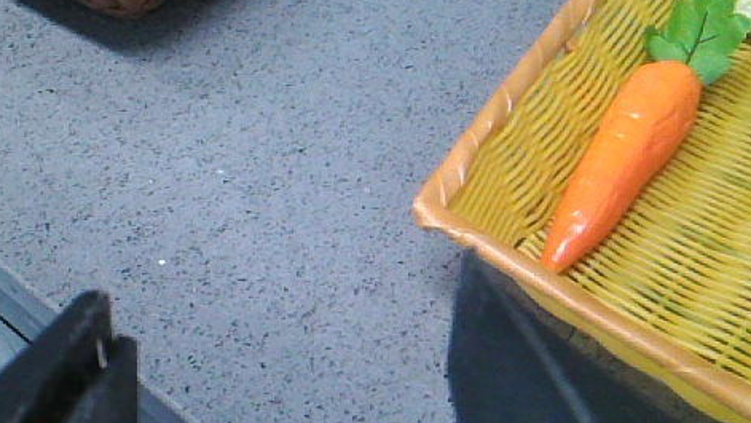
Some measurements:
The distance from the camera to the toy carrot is 39 centimetres.
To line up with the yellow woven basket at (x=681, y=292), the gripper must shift right.
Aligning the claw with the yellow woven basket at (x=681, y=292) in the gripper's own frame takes 18 centimetres right and 13 centimetres down.
